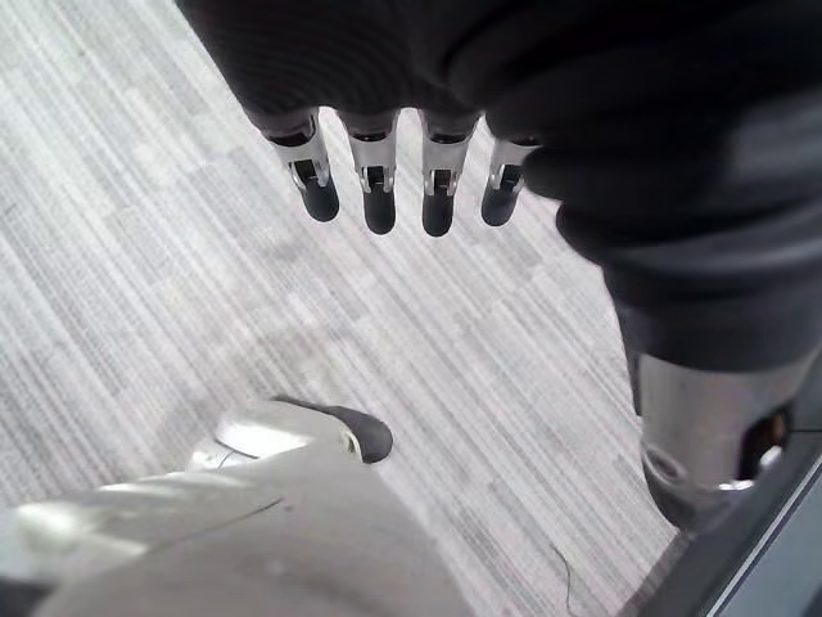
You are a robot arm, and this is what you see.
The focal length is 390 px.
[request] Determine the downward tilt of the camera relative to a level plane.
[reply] 73 degrees
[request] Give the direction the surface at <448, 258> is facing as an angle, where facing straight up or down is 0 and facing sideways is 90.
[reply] 0 degrees
